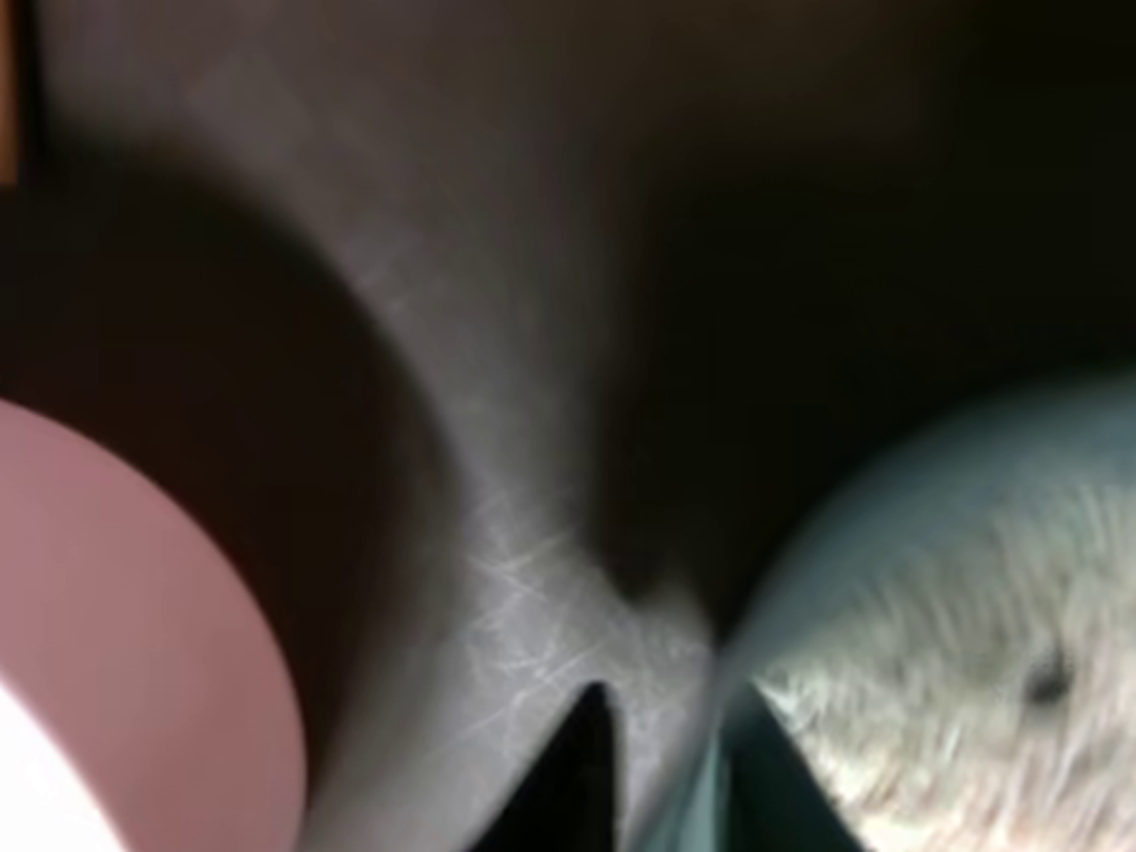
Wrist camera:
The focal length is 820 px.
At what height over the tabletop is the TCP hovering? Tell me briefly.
To bring its tips level with the tabletop, the hand must descend 1.8 cm.
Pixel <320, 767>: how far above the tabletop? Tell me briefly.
Measured up from the tabletop, pixel <320, 767> is at 0.0 cm.
